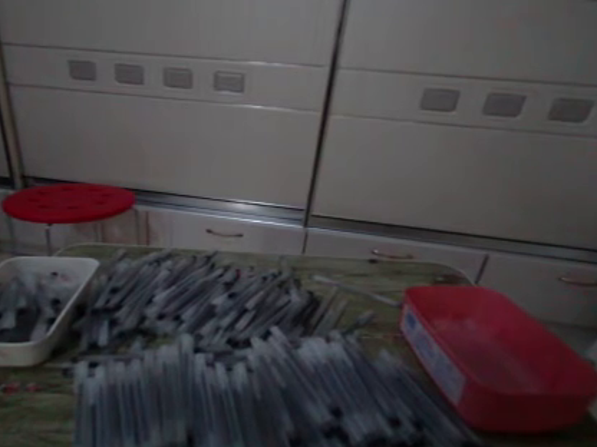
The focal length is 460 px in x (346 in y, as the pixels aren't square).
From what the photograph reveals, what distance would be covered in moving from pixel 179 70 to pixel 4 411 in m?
1.132

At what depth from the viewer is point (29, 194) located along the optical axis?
1.202m

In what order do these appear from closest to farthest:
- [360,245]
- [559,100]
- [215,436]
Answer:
[215,436] → [559,100] → [360,245]

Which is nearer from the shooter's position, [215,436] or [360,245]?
[215,436]

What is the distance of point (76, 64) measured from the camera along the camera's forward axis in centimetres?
126.9

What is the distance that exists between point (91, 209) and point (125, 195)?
113 mm

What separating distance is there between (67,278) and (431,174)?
0.964 metres

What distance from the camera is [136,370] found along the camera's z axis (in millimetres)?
467

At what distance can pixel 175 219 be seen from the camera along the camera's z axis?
144.3cm

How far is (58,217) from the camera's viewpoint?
3.775 ft

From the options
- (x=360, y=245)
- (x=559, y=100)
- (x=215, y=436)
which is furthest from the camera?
(x=360, y=245)

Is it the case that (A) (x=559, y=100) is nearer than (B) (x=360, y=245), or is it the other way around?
(A) (x=559, y=100)

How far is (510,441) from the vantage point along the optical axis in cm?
45.3

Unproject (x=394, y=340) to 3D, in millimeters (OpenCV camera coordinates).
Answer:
(117, 193, 596)

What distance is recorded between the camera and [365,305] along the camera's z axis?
67.5cm

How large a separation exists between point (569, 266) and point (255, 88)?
1124 mm

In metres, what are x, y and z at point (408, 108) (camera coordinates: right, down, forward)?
(0.275, -0.392, 1.156)

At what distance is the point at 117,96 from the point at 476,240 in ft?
3.910

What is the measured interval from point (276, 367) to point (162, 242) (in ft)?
3.582

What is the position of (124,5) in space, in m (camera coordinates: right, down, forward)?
(-0.463, -0.769, 1.142)

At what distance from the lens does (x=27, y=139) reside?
4.792 feet

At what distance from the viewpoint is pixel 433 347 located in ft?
1.643
